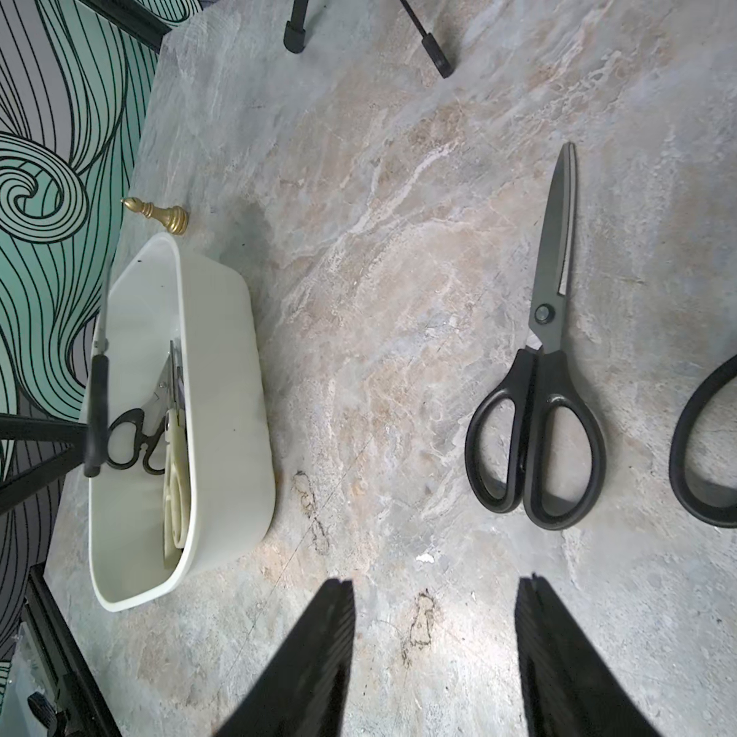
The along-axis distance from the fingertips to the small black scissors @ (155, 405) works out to 265 millimeters.
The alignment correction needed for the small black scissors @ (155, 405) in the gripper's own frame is 256 millimeters to the left and 117 millimeters down.
